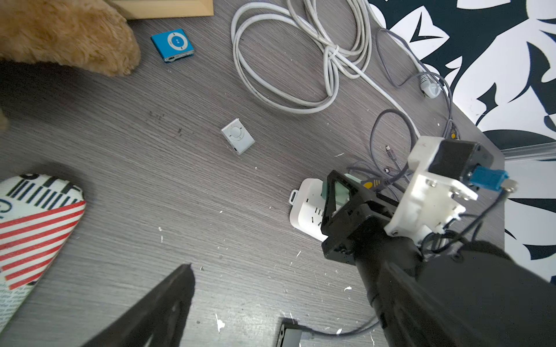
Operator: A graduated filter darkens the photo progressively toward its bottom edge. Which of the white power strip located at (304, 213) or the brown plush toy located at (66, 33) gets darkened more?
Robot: the white power strip
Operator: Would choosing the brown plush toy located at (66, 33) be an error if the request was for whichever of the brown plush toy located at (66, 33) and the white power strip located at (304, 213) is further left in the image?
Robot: no
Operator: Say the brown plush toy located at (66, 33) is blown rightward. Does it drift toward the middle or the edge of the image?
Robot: the middle
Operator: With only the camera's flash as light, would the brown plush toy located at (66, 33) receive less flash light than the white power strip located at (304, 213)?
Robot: no
